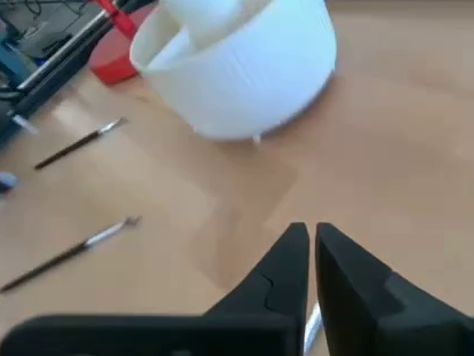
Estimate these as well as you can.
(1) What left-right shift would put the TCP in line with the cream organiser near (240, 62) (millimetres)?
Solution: left by 39 mm
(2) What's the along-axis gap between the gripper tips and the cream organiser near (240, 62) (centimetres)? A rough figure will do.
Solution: about 16 cm
